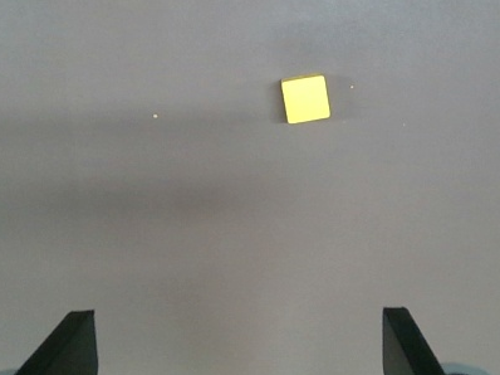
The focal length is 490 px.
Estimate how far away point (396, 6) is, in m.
0.580
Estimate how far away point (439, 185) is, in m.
0.624
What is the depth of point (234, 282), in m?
0.656
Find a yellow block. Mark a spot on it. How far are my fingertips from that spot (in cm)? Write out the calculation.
Where the fingertips would meet: pixel (239, 317), depth ≈ 16.4 cm
Yellow block: pixel (307, 103), depth ≈ 55.9 cm
Ahead = object depth - fingertip depth = 55.9 - 16.4 = 39.5 cm
Right of the fingertips ≈ 5.1 cm
Down from the fingertips ≈ -10.2 cm
Total distance = √(ahead² + right² + down²) = √(39.5² + 5.1² + (-10.2)²) = 41.1 cm
